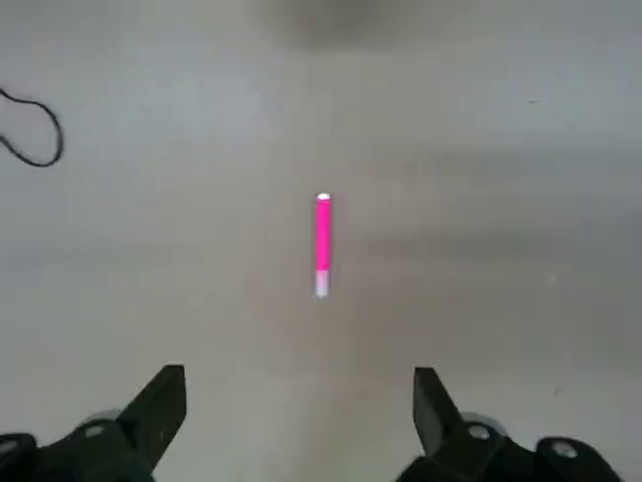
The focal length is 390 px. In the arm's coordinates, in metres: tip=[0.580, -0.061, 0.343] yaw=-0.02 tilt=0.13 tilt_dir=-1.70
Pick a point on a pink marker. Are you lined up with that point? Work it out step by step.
Pink marker: pixel (324, 200)
Going straight down, the gripper lands at: (324, 218)
Gap right in the image: about 0.001 m
Gap up in the image: about 0.023 m
Image right, in the arm's axes = (cos(yaw), sin(yaw)) = (cos(-0.02), sin(-0.02)) = (1.000, -0.020)
Image up, in the arm's axes = (-sin(yaw), cos(yaw)) = (0.020, 1.000)
Move = gap right * image right + gap up * image up = 0.001 * (1.000, -0.020) + 0.023 * (0.020, 1.000) = (0.001, 0.023) m
Target = tip + move = (0.580, -0.061) + (0.001, 0.023) = (0.581, -0.038) m
Length of the move = sqrt(0.001^2 + 0.023^2) = 0.023 m
Lined up (within 0.02 m)? 0.023 >= 0.02, so no
